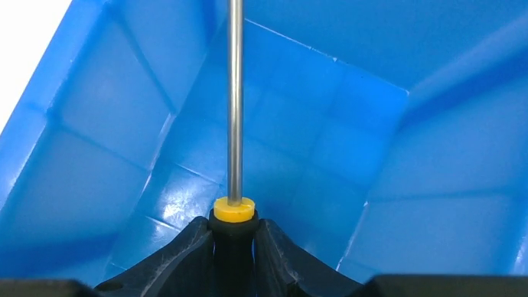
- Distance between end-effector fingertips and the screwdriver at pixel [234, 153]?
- 3.7 centimeters
